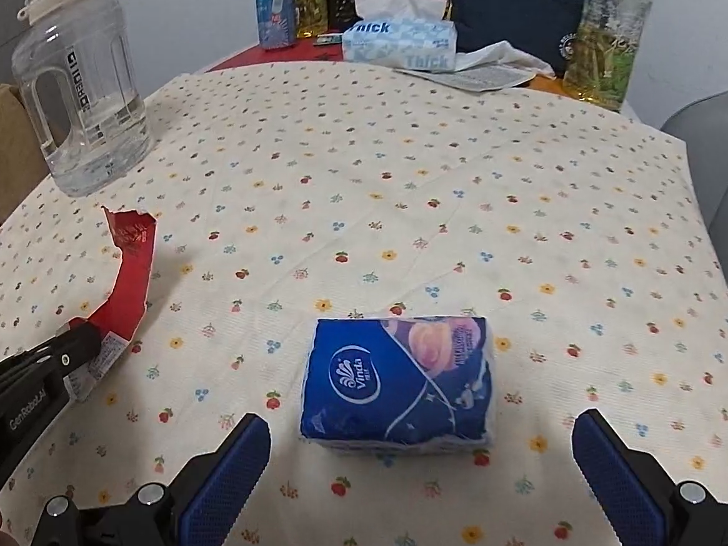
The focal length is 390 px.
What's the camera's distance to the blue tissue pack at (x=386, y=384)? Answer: The depth is 14.2 centimeters.
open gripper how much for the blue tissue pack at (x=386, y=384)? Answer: Around 7.0 centimeters, I'd say.
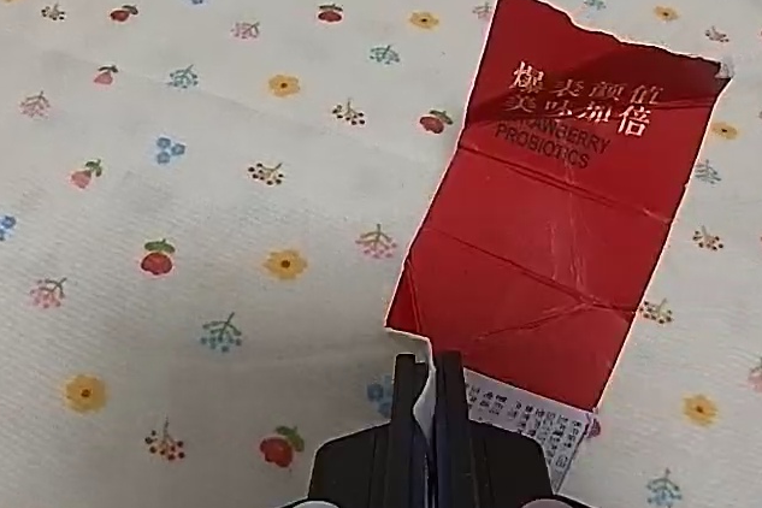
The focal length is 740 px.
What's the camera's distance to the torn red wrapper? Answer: The depth is 14.0 centimeters.
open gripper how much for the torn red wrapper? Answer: Around 4.5 centimeters, I'd say.
